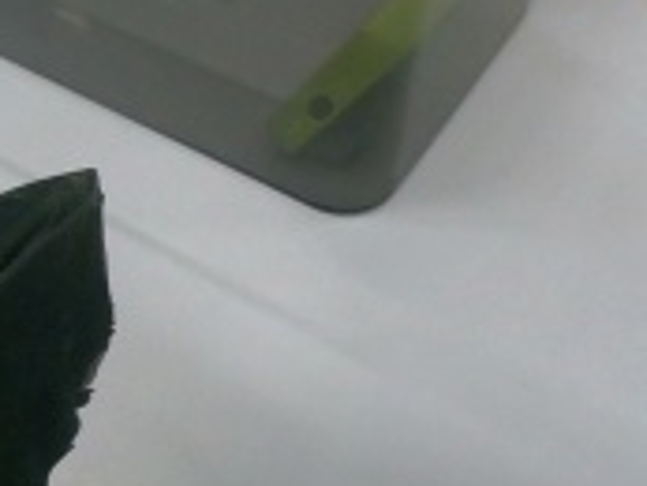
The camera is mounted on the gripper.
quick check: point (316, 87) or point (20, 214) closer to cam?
point (20, 214)

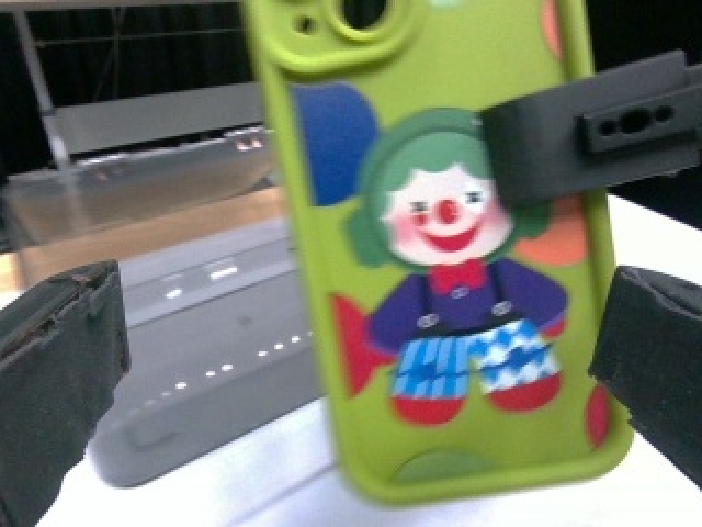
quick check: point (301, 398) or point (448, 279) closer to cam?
point (448, 279)

